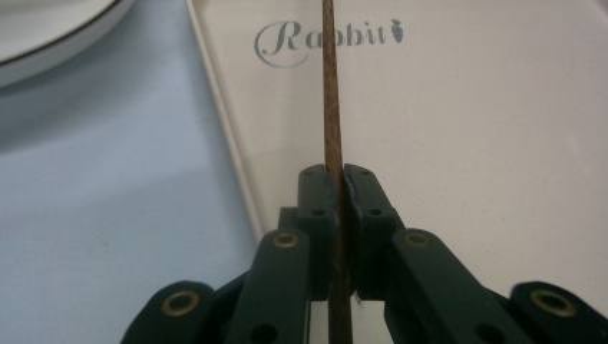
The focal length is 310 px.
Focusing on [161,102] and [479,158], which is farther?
[479,158]

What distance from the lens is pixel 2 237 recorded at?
0.11 meters

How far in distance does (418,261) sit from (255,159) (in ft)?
0.30

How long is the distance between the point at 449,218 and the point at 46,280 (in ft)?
0.56

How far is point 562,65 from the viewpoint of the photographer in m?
0.24

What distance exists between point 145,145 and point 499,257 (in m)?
0.18

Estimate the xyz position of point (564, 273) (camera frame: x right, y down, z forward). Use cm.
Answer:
(13.8, 5.4, 16.4)

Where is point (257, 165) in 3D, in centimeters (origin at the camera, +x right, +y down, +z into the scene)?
(-2.1, -0.3, 13.9)

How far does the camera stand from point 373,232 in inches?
2.80

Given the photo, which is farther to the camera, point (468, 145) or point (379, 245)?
point (468, 145)

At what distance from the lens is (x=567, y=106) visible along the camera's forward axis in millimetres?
218

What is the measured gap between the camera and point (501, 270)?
15.4 cm

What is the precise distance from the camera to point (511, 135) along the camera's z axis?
19.2 cm

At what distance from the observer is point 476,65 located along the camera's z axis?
20.7cm

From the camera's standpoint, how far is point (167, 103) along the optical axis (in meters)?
0.14

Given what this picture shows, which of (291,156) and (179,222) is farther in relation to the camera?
(291,156)

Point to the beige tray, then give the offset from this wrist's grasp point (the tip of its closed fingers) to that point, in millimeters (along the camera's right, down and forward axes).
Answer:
(465, 129), offset (85, -33, 69)

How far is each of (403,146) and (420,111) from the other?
29 millimetres
